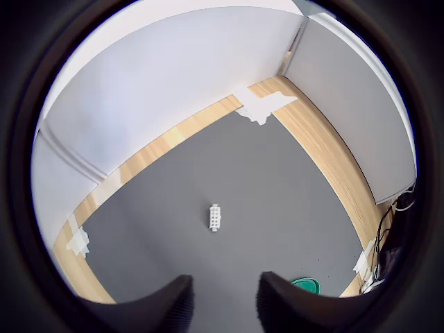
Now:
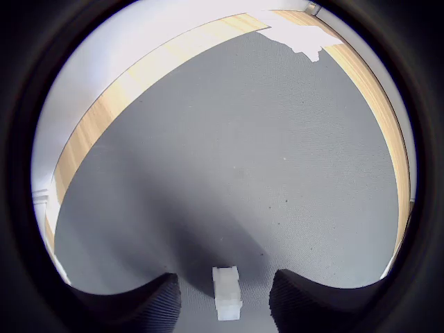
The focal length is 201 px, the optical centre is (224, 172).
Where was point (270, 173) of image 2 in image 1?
[233, 173]
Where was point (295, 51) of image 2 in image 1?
[252, 121]
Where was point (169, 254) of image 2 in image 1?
[192, 202]
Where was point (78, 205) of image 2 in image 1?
[143, 183]
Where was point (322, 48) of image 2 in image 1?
[271, 113]
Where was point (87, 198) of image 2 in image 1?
[152, 179]
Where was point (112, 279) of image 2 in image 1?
[154, 223]
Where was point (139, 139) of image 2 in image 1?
[184, 158]
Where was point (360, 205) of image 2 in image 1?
[283, 191]
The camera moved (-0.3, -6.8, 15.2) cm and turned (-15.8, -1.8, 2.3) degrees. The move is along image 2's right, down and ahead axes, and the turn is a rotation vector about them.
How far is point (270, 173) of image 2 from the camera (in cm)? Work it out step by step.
In image 1: (233, 173)
Lens distortion: small
Corrected for the turn = (233, 173) rotated by (15.8, 1.8, -2.3) degrees = (239, 116)
Shift in y = 116 - 173 = -57 px
Pixels from centre = 116 - 172 = -56 px
Depth = (focal length * move down - pixels from centre * move ahead) / shift = (201 * (-6.8) - (-56) * 15.2) / (-57) = (-1366.8 - (-851.2)) / (-57) = -515.6 / (-57) = 9.0 cm
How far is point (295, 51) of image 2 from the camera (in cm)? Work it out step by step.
In image 1: (252, 121)
Lens distortion: too large to triangulate
Depth by eye: about 9.5 cm
